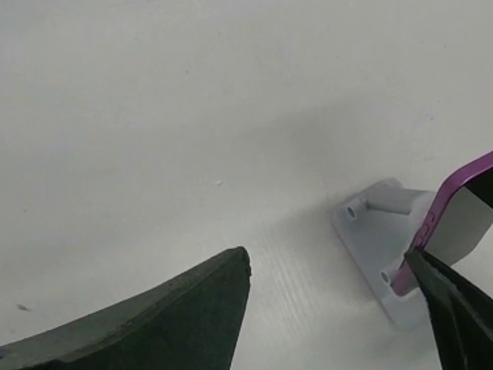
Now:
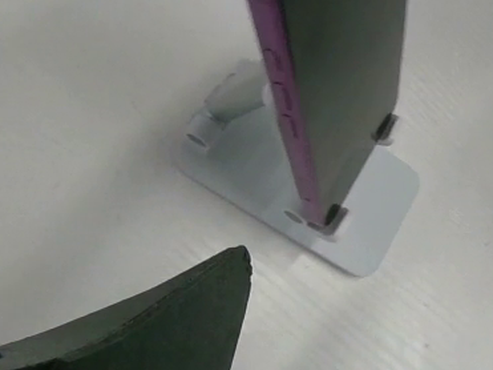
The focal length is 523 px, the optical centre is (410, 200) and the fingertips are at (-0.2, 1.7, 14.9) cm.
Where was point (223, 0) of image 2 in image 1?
[395, 138]
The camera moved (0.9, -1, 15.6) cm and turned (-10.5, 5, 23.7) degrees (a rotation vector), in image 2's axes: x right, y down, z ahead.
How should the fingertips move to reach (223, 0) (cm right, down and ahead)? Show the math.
In image 1: (395, 138)
Lens distortion: small
With the camera's turn undone = (395, 138) rotated by (10.5, -5, -23.7) degrees = (304, 61)
Disparity in x = 304 - 223 = 81 px
Pixels from centre = 304 - 410 = -106 px
Depth = (focal length * move right - pixels from centre * move ahead) / disparity = (523 * 0.9 - (-106) * 15.6) / 81 = (470.7 - (-1653.6)) / 81 = 2124.3 / 81 = 26.2 cm
Right of the camera = (x - centre x) * depth / focal length = (223 - 410) * 26.2 / 523 = -9.4 cm
Down from the camera = (y - centre y) * depth / focal length = (0 - 200) * 26.2 / 523 = -10.0 cm
From the fingertips = (right, down, depth) - fingertips = (-9.4, -10.0, 26.2) - (-0.2, 1.7, 14.9) = (-9.2, -11.7, 11.3) cm
Between the fingers? no
